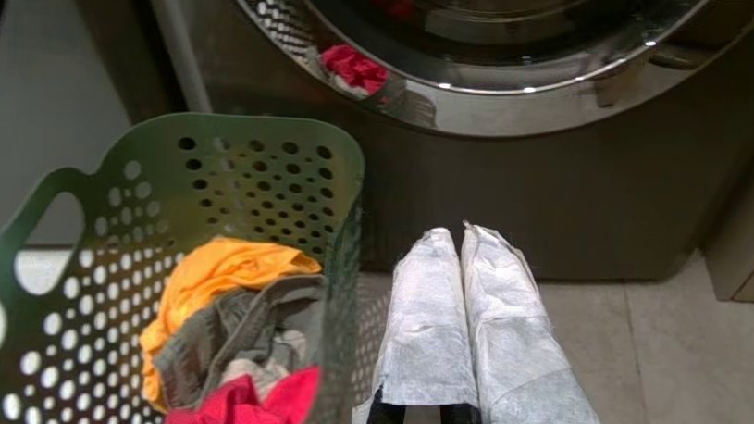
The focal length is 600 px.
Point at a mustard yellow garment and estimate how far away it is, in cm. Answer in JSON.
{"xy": [228, 265], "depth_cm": 74.7}
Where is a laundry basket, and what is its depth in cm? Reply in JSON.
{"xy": [203, 177], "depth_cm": 72.1}
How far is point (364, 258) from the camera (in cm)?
88.3
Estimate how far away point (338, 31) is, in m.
0.563
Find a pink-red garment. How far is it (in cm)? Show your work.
Position in the image: (364, 75)
Edge pixels: (325, 50), (381, 86)
Span in pixels = sqrt((381 - 325)^2 + (86 - 50)^2) = 67 px
Actual span ≈ 6.5 cm
Depth = focal length * actual span / span in pixels = 600 * 6.5 / 67 = 58.2 cm
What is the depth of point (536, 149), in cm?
67.4
